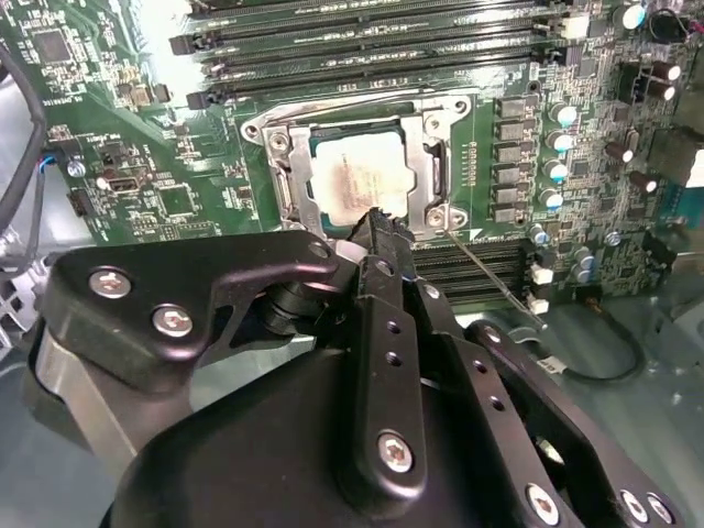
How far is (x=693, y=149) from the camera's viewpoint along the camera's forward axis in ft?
0.579

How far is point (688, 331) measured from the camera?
0.628ft

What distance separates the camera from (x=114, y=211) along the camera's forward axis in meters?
0.219

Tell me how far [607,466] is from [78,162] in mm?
232

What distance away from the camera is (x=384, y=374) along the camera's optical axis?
7.7cm

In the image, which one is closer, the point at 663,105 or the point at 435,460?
the point at 435,460

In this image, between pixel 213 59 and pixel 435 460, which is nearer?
pixel 435 460

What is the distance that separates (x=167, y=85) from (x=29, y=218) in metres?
0.121

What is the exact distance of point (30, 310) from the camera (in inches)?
10.15

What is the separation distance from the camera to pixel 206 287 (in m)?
0.079

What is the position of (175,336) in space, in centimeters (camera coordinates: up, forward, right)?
(-1.1, 6.7, -2.7)

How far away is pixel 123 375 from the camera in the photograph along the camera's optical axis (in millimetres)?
66

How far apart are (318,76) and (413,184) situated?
0.063 metres

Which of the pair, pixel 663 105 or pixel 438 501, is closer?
pixel 438 501

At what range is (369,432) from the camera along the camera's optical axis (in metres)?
0.063

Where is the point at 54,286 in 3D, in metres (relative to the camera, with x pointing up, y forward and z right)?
(-0.004, 0.065, -0.045)

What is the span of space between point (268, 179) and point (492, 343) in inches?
5.42

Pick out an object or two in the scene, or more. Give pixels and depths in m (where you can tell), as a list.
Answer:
- thin metal lever rod (491,275): 0.234 m
- square window (424,125)
